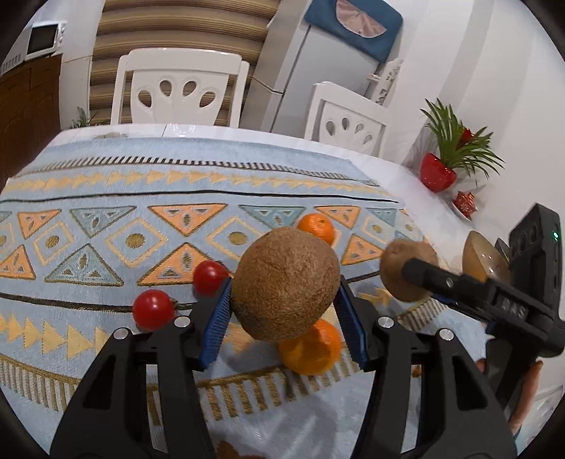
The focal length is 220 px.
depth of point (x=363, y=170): 510 mm
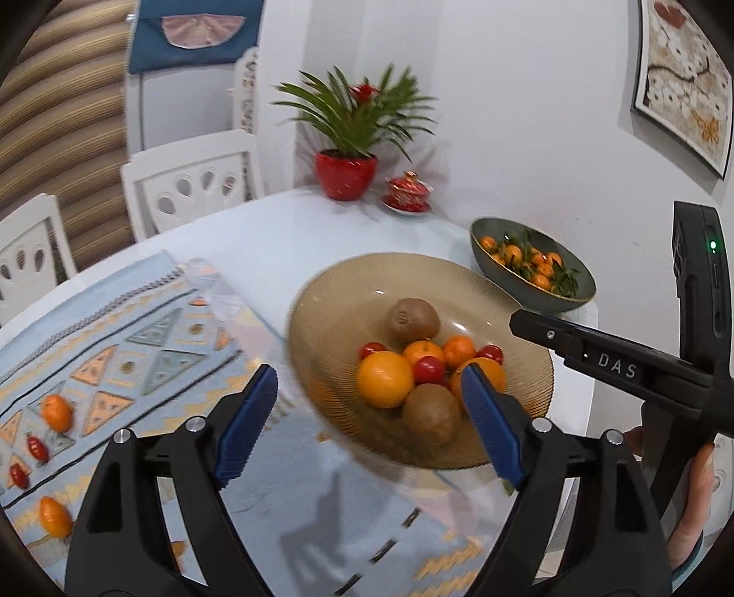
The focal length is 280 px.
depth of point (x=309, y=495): 177 mm
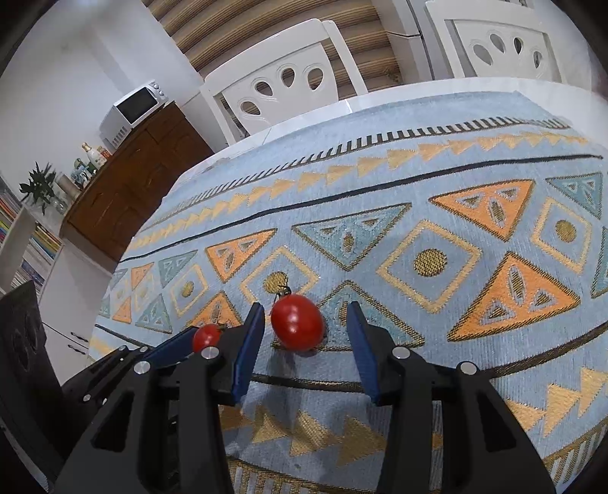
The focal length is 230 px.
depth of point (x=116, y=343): 216 mm
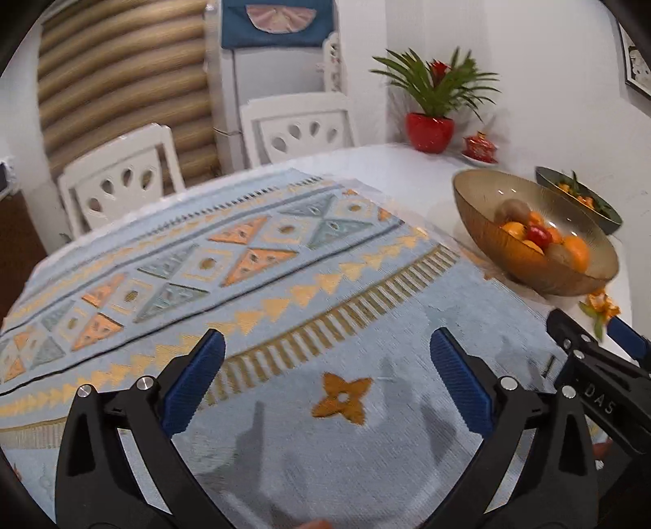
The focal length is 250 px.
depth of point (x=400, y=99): 660 mm
